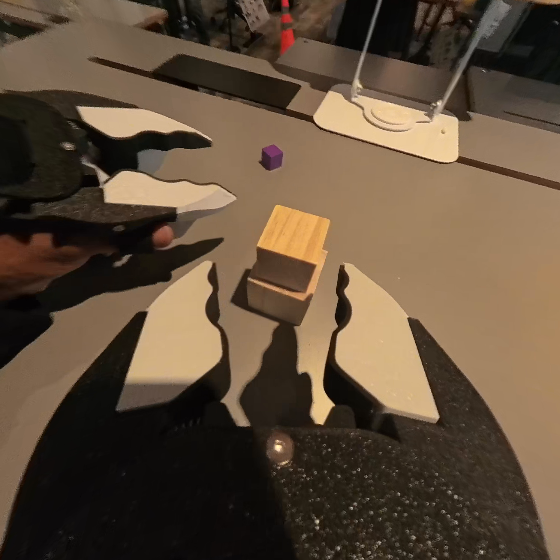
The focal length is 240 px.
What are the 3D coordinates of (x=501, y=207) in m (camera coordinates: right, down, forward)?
(0.289, -0.096, 0.318)

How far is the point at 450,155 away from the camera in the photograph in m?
0.362

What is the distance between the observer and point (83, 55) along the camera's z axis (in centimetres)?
43.8

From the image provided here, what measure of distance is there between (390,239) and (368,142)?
0.619ft

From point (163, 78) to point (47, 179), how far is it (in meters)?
0.434

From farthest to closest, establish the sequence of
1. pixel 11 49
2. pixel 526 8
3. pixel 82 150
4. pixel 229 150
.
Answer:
pixel 526 8
pixel 11 49
pixel 229 150
pixel 82 150

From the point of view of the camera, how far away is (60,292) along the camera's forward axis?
21.3cm

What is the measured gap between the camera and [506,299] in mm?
247

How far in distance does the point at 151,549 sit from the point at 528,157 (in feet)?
1.921

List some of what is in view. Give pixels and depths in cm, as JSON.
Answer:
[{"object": "larger base cube", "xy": [278, 299], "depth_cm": 18.5}, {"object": "dark inset panel", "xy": [227, 81], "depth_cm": 43.0}]

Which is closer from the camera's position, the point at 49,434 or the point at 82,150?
the point at 49,434

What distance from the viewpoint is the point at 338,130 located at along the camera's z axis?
14.66 inches

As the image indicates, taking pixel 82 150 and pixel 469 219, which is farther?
pixel 469 219

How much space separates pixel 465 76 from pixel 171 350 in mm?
2486

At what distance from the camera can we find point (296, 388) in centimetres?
19.1

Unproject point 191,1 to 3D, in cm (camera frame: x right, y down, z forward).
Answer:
(-119.6, -374.6, 321.5)

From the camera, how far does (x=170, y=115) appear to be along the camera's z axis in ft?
1.194

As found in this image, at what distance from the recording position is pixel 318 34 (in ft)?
12.542
